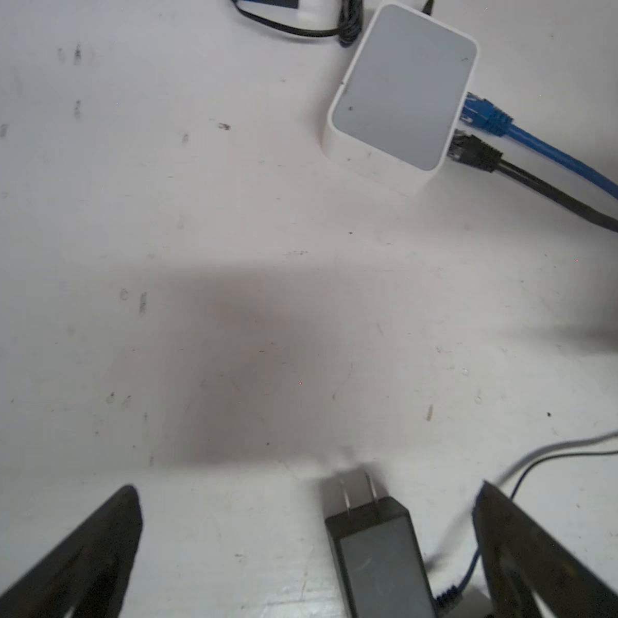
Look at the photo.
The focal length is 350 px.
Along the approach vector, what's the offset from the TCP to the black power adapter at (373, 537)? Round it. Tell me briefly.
About 1 inch.
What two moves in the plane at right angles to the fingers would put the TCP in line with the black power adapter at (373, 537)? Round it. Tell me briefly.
Translate 1 inch right and 2 inches down.
